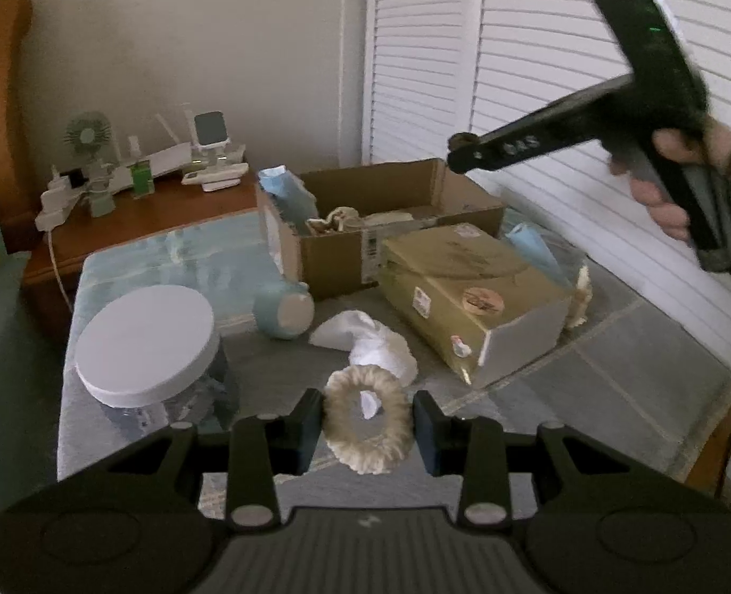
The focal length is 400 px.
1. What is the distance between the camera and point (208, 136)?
approximately 687 mm
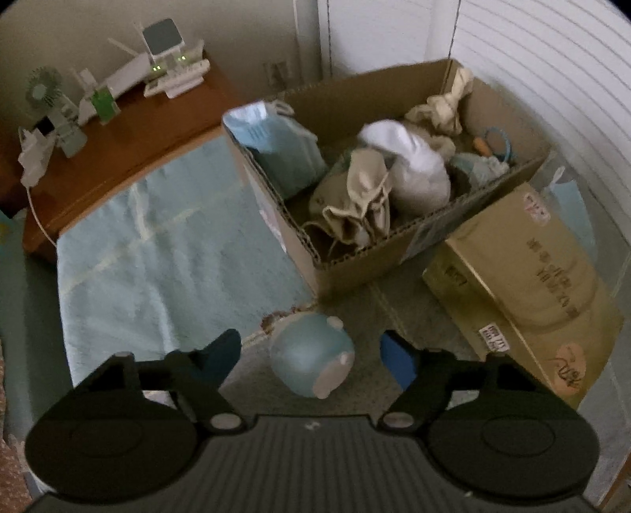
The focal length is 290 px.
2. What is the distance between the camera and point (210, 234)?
approximately 224 mm
